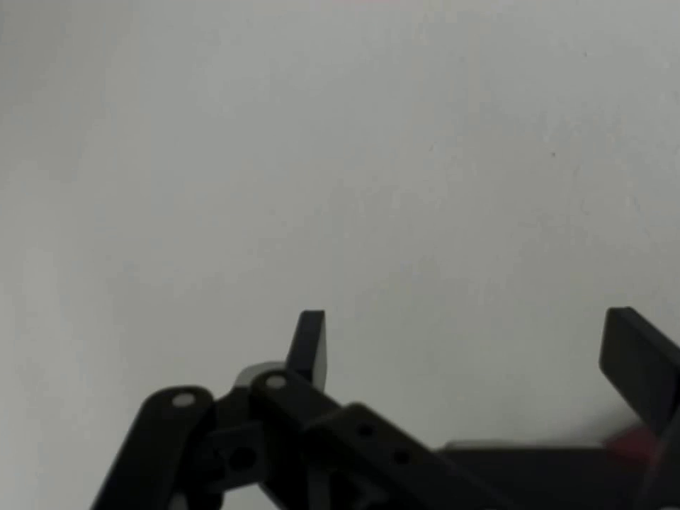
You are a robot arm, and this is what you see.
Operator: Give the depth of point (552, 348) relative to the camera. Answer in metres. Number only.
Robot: 0.232
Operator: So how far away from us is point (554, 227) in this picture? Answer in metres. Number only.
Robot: 0.238
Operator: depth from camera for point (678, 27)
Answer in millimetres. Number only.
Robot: 222
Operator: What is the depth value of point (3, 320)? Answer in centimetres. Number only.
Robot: 46.1
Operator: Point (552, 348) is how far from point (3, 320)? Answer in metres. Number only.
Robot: 0.447
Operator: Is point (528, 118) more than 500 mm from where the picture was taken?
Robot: No
